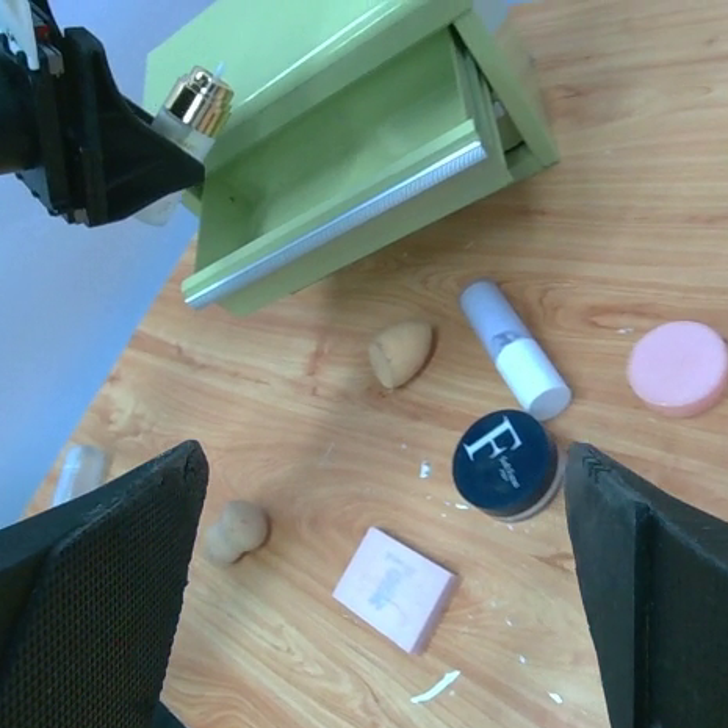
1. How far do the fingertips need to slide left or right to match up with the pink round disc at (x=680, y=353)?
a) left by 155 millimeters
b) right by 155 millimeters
b
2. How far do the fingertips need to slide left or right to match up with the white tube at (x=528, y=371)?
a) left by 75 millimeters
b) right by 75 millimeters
b
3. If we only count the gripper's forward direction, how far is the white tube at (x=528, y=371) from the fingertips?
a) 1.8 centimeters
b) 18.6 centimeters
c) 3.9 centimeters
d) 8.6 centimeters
b
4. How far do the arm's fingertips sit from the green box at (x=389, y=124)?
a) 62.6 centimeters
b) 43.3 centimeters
b
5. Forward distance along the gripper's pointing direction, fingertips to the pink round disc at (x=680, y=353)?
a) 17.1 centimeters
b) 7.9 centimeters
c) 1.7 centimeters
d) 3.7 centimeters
a
